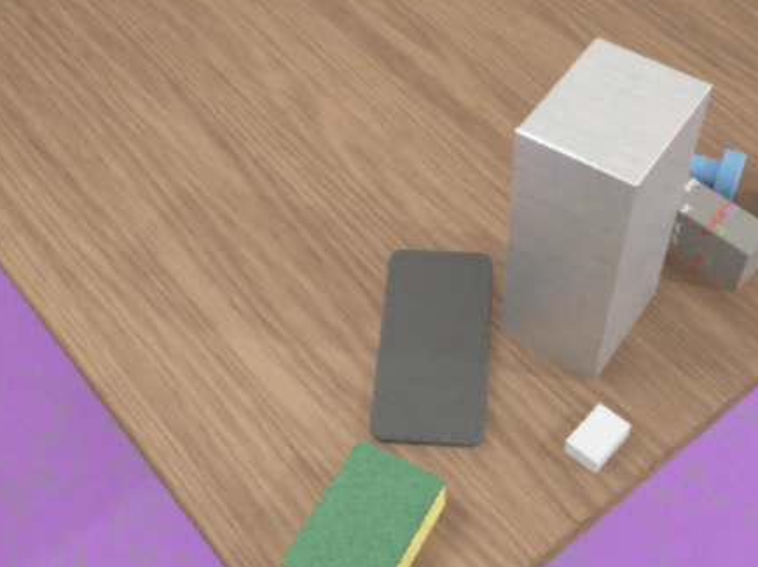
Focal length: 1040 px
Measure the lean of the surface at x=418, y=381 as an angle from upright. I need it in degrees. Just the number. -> 90
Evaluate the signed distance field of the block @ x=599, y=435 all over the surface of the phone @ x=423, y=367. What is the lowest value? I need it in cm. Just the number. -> 5.1
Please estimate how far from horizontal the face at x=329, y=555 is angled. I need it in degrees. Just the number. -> 0
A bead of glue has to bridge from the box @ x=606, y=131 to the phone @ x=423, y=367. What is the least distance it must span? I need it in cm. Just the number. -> 0.8
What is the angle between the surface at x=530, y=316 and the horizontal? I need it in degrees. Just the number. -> 90
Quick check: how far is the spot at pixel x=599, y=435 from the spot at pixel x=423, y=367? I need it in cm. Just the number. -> 12.3
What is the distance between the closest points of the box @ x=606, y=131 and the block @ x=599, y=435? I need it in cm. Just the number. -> 2.3
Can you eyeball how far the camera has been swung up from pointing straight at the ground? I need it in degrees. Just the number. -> 36
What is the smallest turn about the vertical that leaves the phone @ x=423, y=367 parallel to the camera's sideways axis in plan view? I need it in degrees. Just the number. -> 84
